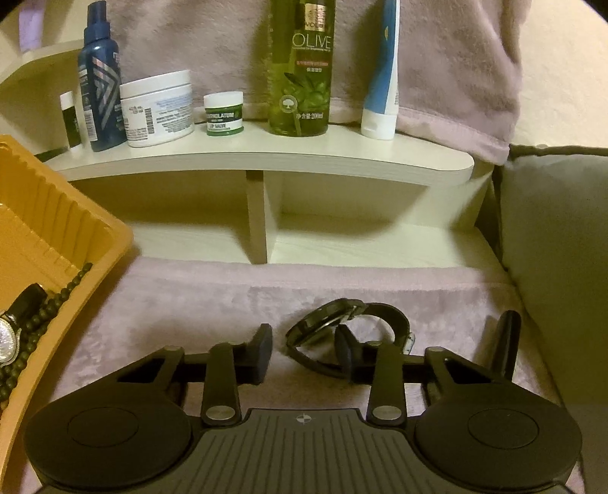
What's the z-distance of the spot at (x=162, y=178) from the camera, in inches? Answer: I'd estimate 11.3 in.
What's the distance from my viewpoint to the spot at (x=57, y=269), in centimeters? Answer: The camera is 19.5 cm from the spot at (x=57, y=269).
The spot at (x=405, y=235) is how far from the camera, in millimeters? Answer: The camera is 286 mm from the spot at (x=405, y=235).
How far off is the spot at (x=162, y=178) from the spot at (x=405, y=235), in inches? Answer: I get 10.8 in.
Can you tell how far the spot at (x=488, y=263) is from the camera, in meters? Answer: Depth: 0.250 m.
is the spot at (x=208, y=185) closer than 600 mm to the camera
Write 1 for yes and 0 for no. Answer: 1
